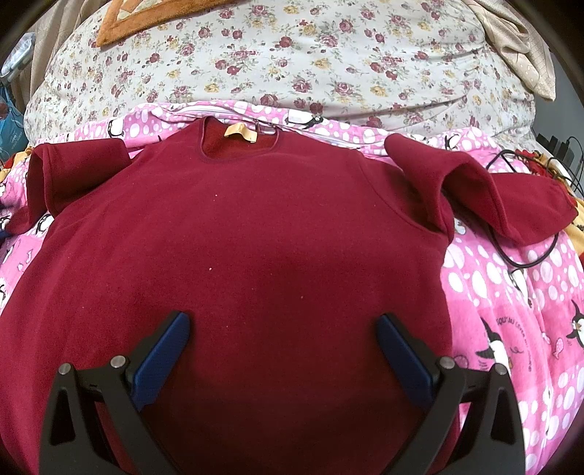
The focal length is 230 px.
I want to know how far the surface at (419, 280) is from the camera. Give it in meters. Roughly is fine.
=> 0.11 meters
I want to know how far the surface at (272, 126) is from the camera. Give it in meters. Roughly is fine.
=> 0.27 meters
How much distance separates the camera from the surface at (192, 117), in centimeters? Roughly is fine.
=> 26 centimeters
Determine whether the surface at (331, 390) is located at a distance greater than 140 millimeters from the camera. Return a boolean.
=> False
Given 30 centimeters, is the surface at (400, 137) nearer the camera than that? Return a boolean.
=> True
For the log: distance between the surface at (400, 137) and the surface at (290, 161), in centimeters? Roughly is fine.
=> 12 centimeters
